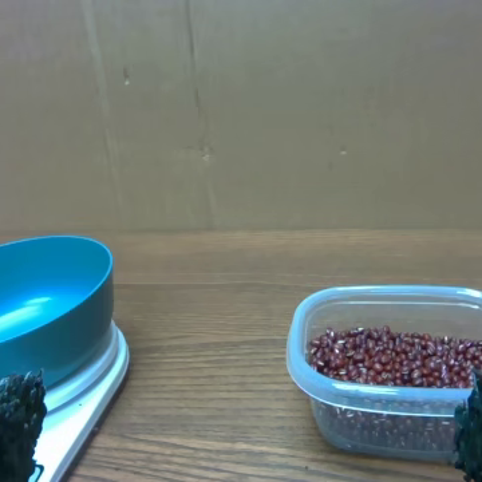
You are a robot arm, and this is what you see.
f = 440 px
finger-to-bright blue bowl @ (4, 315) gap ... 15.0 inches
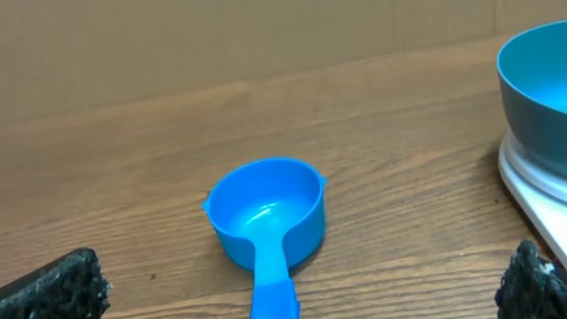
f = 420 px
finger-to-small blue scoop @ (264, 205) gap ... 10.5 inches
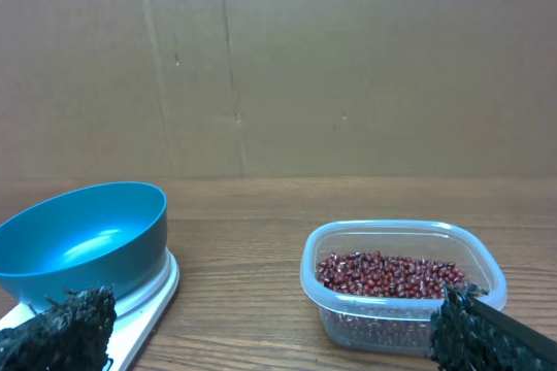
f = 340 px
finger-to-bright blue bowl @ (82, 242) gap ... 15.0 inches
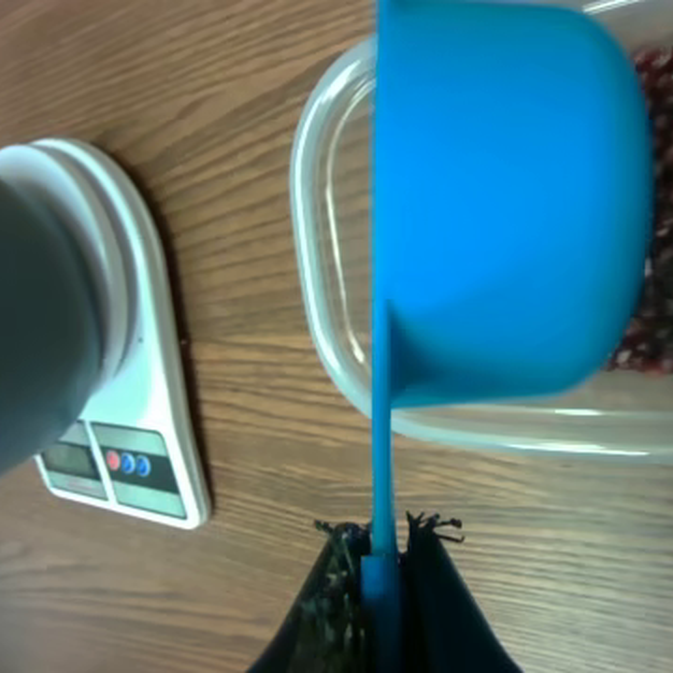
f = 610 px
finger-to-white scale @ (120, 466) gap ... 12.3 inches
